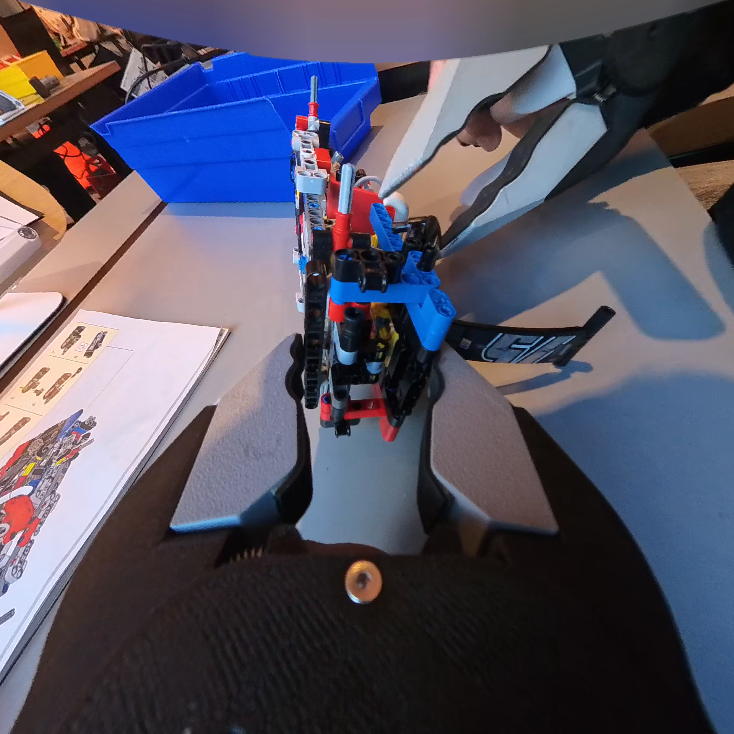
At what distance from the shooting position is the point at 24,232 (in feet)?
0.966

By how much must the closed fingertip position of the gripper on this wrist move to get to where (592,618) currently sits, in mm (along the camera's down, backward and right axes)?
(55, 103, 36)

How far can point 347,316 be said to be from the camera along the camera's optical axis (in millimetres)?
108

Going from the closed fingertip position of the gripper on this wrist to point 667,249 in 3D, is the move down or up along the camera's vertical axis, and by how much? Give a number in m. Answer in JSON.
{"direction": "up", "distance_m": 0.066}

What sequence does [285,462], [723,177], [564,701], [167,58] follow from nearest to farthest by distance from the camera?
[564,701] < [285,462] < [723,177] < [167,58]

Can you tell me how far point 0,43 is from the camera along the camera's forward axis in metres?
2.714

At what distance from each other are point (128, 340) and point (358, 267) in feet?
0.941

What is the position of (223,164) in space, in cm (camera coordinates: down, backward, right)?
(-23.4, -35.6, -16.5)

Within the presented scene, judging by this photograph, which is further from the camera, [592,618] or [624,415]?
[624,415]

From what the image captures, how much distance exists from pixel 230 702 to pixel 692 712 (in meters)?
0.061

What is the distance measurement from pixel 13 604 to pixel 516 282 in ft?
1.196

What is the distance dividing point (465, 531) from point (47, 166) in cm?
252.9

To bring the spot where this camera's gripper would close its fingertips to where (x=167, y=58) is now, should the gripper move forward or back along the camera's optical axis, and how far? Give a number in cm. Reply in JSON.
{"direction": "forward", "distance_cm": 235.3}

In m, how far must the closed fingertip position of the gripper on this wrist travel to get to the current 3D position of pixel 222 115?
0.308

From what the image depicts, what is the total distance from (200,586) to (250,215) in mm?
412

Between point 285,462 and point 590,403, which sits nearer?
point 285,462

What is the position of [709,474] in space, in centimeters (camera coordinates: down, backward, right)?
(4.8, -13.8, 15.4)

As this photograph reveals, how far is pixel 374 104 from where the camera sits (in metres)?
0.412

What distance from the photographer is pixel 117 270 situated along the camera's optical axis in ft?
1.225

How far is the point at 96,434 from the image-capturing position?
0.228 metres

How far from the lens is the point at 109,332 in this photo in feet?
0.978

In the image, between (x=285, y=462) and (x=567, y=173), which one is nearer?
(x=285, y=462)

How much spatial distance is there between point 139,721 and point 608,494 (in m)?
0.175

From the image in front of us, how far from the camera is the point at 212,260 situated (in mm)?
338

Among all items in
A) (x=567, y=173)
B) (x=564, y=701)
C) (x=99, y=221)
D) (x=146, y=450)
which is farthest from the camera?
(x=99, y=221)

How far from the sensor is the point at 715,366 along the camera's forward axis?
0.163 metres

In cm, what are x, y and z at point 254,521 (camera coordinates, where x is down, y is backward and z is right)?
(3.2, -6.4, -2.3)
